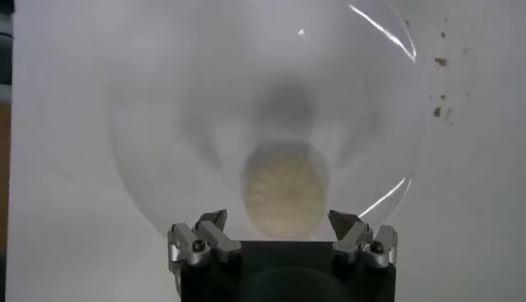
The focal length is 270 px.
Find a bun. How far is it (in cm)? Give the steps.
Pixel: (283, 191)
Edge pixels: (243, 196), (325, 196)
Size in the image = 325 - 243 = 82 px
True size ≈ 8.6 cm
Depth = focal length * true size / size in the image = 270 * 8.6 / 82 = 28.3 cm
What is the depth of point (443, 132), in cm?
29.6
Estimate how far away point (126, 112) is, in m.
0.263
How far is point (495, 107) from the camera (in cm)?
29.9
